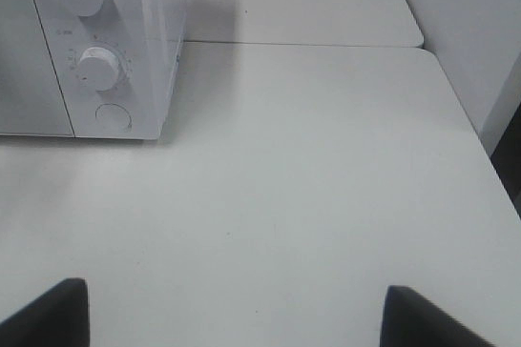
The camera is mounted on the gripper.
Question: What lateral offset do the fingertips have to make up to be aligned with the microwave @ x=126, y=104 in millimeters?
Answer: left 108

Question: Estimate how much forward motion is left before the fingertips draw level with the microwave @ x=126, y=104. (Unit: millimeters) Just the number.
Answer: 389

